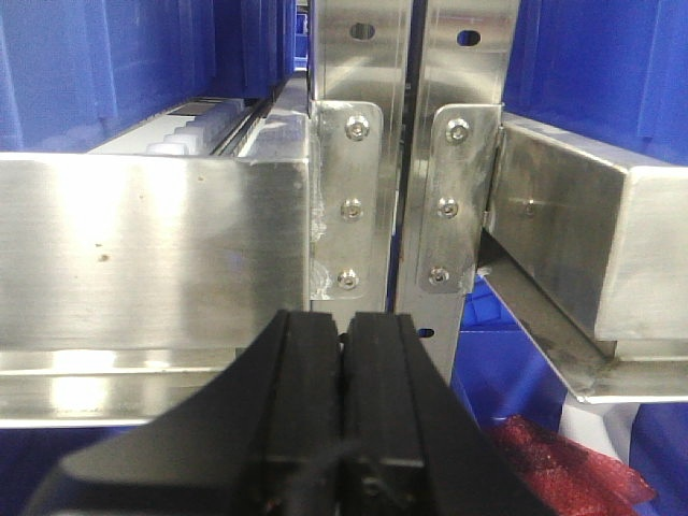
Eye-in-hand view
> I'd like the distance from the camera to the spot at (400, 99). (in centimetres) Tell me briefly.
Estimated at 28.6 cm.
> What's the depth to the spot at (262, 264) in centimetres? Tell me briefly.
About 18.9 cm.
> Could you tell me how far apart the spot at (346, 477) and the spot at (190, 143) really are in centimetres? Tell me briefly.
Close to 35.3 cm.
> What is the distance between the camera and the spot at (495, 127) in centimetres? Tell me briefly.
The camera is 29.3 cm from the spot at (495, 127).
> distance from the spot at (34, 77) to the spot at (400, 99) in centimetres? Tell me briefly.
About 17.2 cm apart.
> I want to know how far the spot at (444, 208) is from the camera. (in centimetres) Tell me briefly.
The depth is 29.6 cm.
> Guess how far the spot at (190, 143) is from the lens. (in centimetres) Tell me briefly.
Looks like 39.5 cm.
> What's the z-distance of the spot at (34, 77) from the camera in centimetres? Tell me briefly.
That's 21.9 cm.
